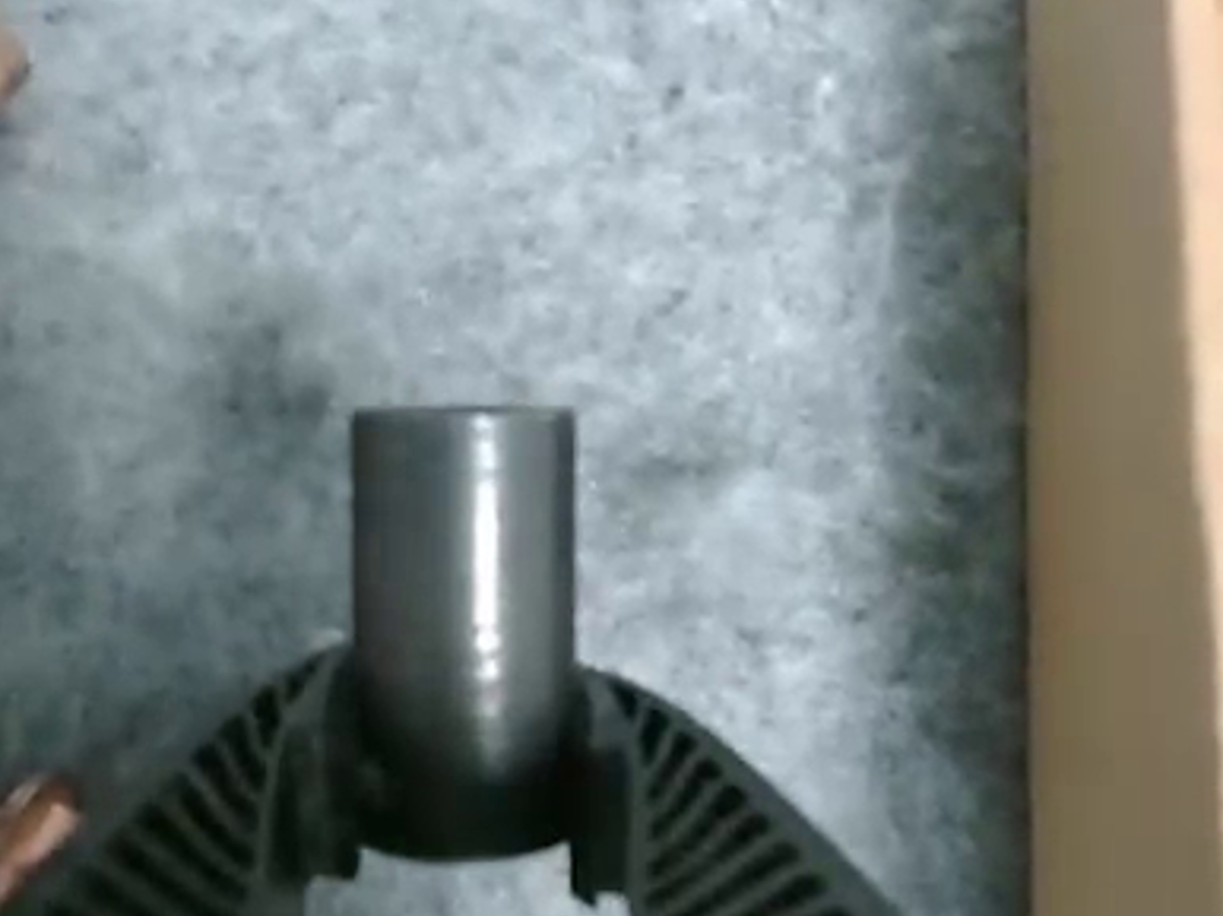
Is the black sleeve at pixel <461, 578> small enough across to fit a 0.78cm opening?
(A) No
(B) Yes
A
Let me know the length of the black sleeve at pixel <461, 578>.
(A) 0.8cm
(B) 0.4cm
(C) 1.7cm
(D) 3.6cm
D
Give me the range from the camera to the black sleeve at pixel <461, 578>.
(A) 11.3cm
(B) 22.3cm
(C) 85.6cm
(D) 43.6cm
A
